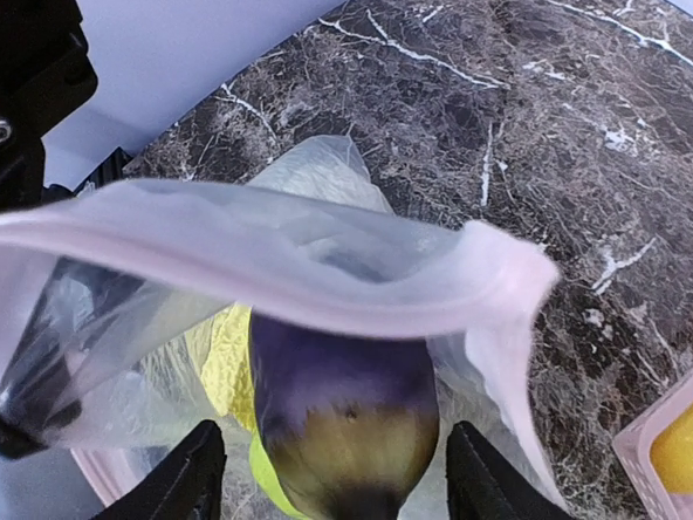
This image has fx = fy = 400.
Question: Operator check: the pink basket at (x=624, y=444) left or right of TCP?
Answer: Easy: right.

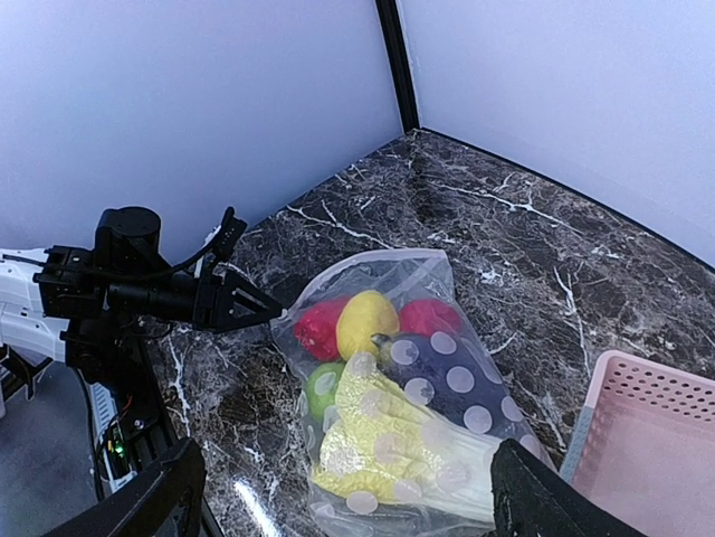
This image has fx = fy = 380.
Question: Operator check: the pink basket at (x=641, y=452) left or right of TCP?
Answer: Easy: right.

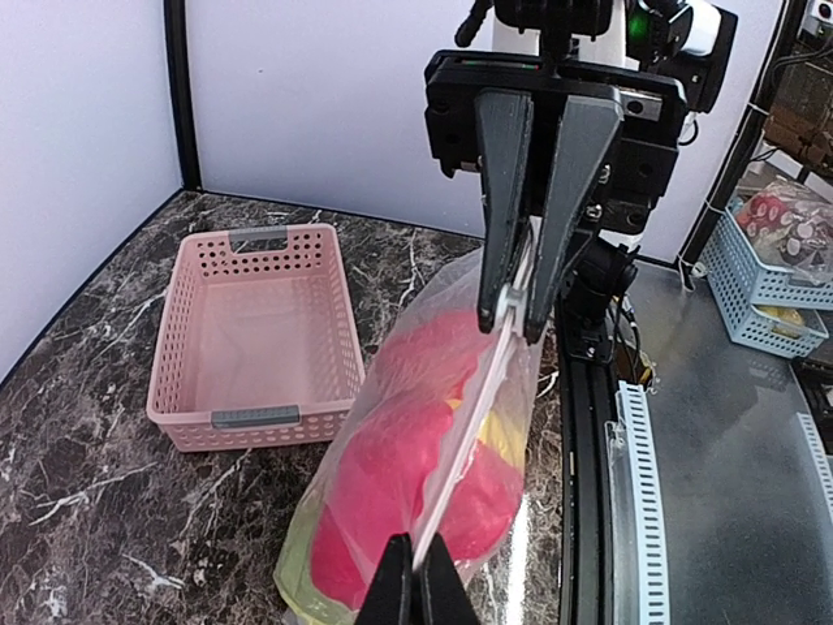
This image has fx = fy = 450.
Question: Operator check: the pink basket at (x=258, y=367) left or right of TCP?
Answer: Easy: left.

